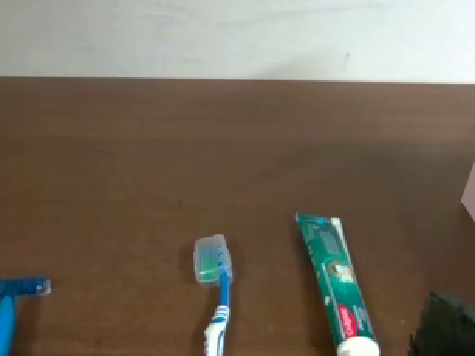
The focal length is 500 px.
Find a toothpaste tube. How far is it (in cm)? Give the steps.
Pixel: (356, 345)
Edges: (325, 308), (361, 297)
Apparent size = √((361 - 325)² + (308 - 297)²) = 38 px
Actual size ≈ 2.2 cm
Depth = focal length × actual size / apparent size = 500 × 2.2 / 38 = 28.9 cm
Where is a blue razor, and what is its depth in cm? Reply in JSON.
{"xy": [2, 290], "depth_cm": 32.5}
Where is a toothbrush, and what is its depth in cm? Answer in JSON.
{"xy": [212, 257], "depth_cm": 34.1}
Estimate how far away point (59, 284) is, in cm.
33.6
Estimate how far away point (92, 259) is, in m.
0.356
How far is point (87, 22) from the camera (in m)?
0.608
